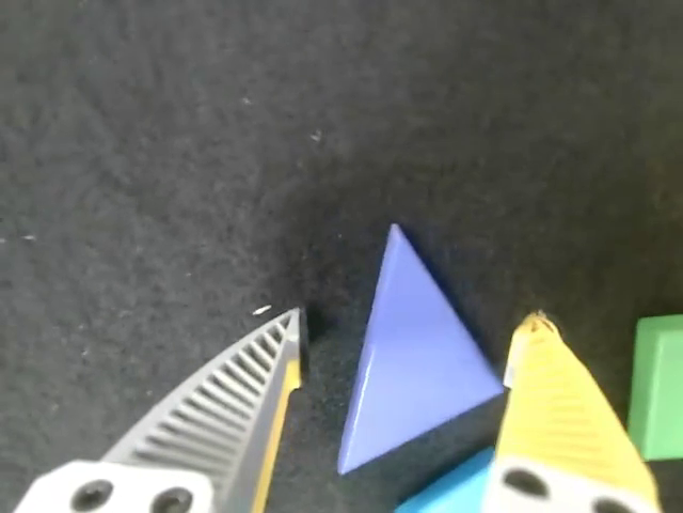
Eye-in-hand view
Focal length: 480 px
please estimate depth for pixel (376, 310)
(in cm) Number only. 11.6
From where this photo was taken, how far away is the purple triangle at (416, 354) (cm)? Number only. 11.8
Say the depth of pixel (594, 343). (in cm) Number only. 12.0
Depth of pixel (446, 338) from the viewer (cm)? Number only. 11.7
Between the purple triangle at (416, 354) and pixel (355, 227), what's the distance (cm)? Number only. 3.4
